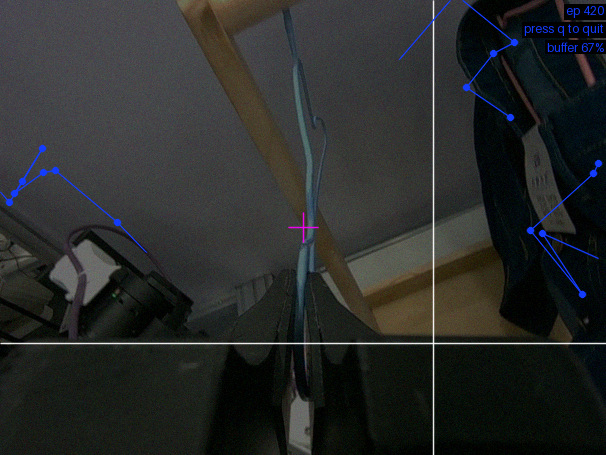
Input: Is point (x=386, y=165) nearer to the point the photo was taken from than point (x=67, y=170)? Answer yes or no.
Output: No.
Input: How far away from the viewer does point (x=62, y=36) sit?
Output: About 0.457 meters.
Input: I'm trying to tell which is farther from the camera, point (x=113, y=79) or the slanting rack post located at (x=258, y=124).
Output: Point (x=113, y=79).
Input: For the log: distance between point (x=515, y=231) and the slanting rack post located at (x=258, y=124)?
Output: About 0.380 meters.
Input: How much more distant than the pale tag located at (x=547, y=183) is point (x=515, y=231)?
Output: About 0.187 meters.
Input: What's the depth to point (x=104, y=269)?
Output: About 0.400 meters.
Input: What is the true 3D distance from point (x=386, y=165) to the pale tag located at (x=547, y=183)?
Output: About 0.412 meters.
